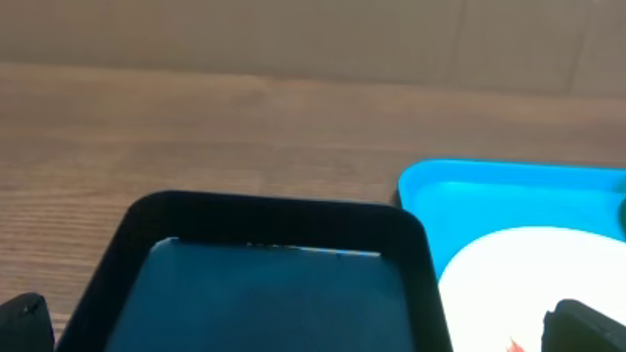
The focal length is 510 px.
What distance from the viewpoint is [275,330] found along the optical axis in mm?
294

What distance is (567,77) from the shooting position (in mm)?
611

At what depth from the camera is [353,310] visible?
31.0 centimetres

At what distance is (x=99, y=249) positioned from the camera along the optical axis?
345 millimetres

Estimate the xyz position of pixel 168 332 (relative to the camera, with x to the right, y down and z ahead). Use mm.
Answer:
(-81, 87, 288)

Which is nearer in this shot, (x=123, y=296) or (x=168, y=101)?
(x=123, y=296)

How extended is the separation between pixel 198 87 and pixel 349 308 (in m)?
0.352

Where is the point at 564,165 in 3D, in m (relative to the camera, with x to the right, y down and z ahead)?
(0.232, -0.010, 0.476)

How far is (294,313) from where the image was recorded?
305 mm

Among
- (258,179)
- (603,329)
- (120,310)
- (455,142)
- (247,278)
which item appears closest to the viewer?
(603,329)

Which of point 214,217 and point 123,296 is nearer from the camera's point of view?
point 123,296

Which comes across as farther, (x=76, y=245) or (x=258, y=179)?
(x=258, y=179)

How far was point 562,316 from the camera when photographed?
9.2 centimetres

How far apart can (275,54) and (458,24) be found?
0.712ft

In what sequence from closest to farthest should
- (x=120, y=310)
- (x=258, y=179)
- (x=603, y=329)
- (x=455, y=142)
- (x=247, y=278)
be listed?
(x=603, y=329)
(x=120, y=310)
(x=247, y=278)
(x=258, y=179)
(x=455, y=142)

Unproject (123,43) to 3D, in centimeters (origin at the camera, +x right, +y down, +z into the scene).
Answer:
(-23.2, -16.2, 60.5)

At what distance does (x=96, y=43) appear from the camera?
1.983 ft

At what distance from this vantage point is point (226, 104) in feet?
1.778

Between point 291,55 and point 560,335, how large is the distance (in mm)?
547

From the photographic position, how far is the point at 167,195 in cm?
33.1

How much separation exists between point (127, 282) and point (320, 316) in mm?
117

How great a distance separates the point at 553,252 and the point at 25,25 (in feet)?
2.010

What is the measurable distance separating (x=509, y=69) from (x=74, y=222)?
500 mm
